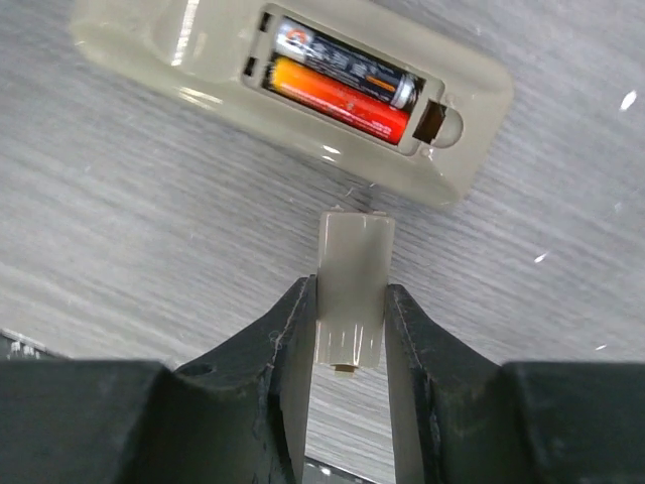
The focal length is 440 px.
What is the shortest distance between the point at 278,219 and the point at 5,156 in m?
0.10

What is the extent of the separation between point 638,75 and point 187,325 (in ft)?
0.62

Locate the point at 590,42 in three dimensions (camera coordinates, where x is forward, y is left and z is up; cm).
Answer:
(13.6, -8.9, 6.6)

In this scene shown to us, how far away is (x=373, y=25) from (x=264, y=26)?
31 millimetres

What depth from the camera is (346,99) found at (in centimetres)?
13.0

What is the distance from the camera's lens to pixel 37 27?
0.15 m

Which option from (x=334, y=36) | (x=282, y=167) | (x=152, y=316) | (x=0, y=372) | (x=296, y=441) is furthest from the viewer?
(x=152, y=316)

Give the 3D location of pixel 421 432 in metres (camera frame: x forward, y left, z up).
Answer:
(0.061, -0.014, -0.027)

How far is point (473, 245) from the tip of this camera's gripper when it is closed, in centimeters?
5.2

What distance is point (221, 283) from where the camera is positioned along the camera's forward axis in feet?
0.58

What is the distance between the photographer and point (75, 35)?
13.5cm

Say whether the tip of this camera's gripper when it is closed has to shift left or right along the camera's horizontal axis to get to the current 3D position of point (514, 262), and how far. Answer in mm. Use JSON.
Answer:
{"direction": "right", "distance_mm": 64}

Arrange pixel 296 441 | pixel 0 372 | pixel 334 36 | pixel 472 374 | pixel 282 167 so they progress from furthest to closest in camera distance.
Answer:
pixel 282 167
pixel 334 36
pixel 296 441
pixel 472 374
pixel 0 372

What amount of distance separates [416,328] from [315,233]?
0.07 meters

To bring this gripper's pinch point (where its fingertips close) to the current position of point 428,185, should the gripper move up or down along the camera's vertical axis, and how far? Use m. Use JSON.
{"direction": "up", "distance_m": 0.035}

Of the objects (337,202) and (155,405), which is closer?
(155,405)

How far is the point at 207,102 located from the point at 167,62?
1.5 cm

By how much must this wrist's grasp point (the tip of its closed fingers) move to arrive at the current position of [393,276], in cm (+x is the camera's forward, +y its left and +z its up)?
(1.9, -1.8, 0.4)

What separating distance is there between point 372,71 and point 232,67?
0.134 feet

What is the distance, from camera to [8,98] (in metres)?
0.16

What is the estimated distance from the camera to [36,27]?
0.15 m

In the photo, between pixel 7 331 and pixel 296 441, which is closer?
pixel 296 441

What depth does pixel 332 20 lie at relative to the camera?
0.407ft

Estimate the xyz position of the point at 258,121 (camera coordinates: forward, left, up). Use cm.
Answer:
(13.5, 1.9, 3.7)

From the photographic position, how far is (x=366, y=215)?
14.1cm

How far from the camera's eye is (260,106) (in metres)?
0.13

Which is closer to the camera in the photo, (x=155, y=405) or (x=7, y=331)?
(x=155, y=405)
